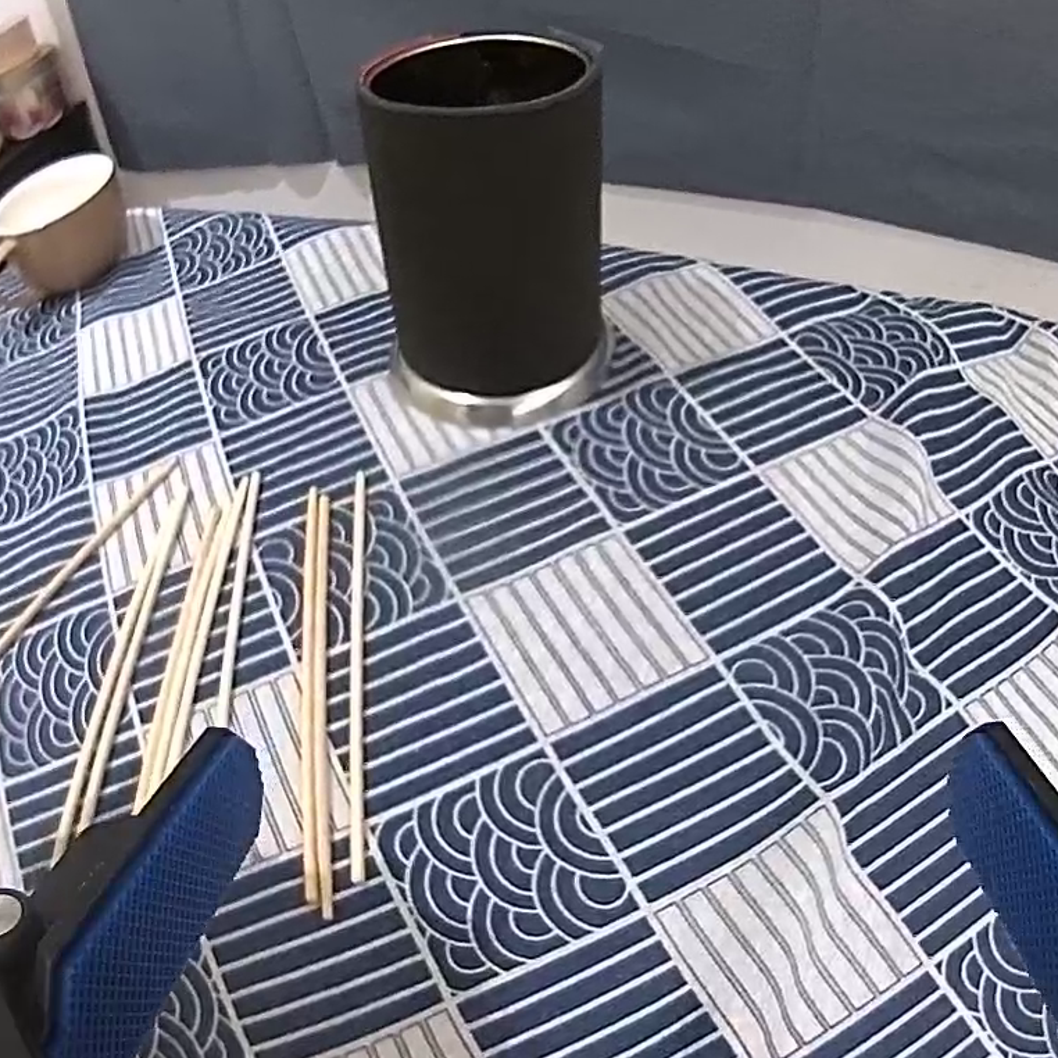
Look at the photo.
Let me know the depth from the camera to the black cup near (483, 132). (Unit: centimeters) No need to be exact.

31 centimeters

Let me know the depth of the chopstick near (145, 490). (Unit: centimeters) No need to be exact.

38 centimeters

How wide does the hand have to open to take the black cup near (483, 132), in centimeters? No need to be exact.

10 centimeters

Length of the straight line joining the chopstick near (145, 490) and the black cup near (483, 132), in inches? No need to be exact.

9 inches

